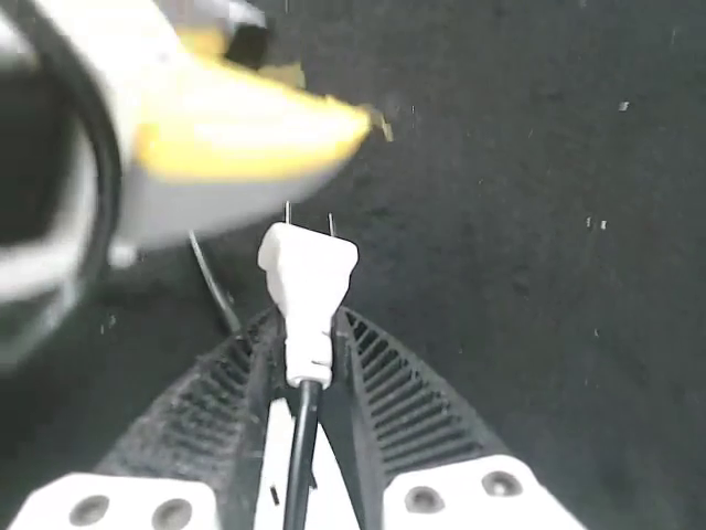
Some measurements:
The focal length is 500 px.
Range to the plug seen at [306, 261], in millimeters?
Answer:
As far as I can tell, the plug seen at [306, 261] is 124 millimeters from the camera.
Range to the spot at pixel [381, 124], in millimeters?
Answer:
As far as I can tell, the spot at pixel [381, 124] is 212 millimeters from the camera.
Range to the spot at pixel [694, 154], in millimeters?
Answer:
As far as I can tell, the spot at pixel [694, 154] is 228 millimeters from the camera.
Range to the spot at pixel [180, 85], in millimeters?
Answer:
As far as I can tell, the spot at pixel [180, 85] is 74 millimeters from the camera.
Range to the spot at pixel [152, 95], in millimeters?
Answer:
As far as I can tell, the spot at pixel [152, 95] is 70 millimeters from the camera.
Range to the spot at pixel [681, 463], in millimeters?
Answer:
As far as I can tell, the spot at pixel [681, 463] is 185 millimeters from the camera.
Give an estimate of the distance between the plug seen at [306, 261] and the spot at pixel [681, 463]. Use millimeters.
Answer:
The plug seen at [306, 261] and the spot at pixel [681, 463] are 165 millimeters apart.
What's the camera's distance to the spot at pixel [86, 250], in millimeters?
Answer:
The camera is separated from the spot at pixel [86, 250] by 81 millimeters.
